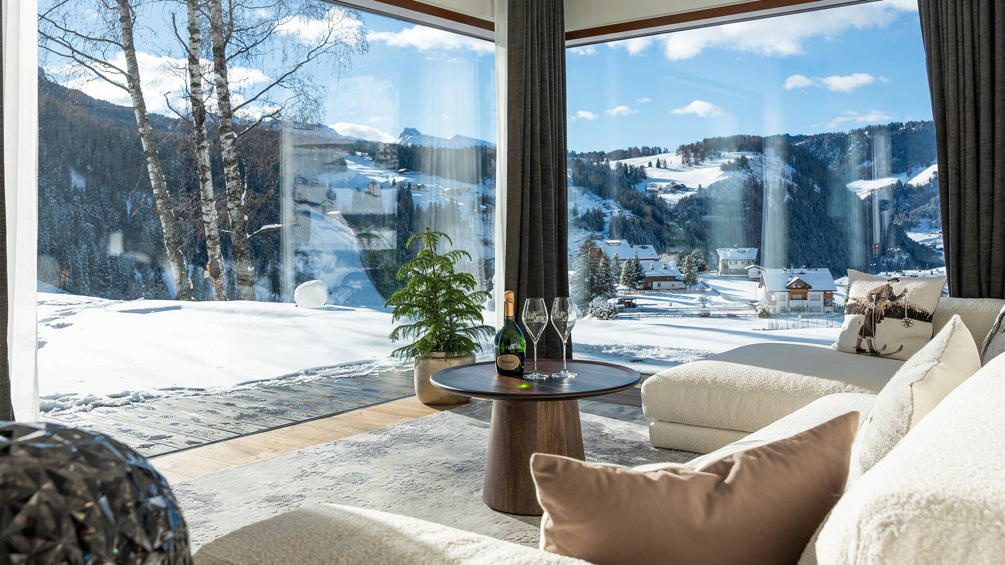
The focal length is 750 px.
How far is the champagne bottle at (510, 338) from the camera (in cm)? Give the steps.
Edge pixels: (507, 290), (512, 376)
Actual size ≈ 32.5 cm
Apparent size = √((512 - 507)² + (376 - 290)²) = 86 px
Distance = focal length × actual size / apparent size = 750 × 32.5 / 86 = 283.4 cm
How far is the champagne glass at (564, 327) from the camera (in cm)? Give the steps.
Edge pixels: (566, 297), (561, 377)
Actual size ≈ 30.1 cm
Apparent size = √((566 - 561)² + (377 - 297)²) = 80 px
Distance = focal length × actual size / apparent size = 750 × 30.1 / 80 = 282.2 cm
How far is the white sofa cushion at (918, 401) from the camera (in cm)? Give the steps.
Edge pixels: (850, 465), (974, 342)
Actual size ≈ 29.6 cm
Apparent size = √((974 - 850)² + (465 - 342)²) = 175 px
Distance = focal length × actual size / apparent size = 750 × 29.6 / 175 = 126.9 cm
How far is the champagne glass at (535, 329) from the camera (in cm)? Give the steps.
Edge pixels: (535, 298), (535, 379)
Actual size ≈ 30.3 cm
Apparent size = 379 - 298 = 81 px
Distance = focal length × actual size / apparent size = 750 × 30.3 / 81 = 280.6 cm
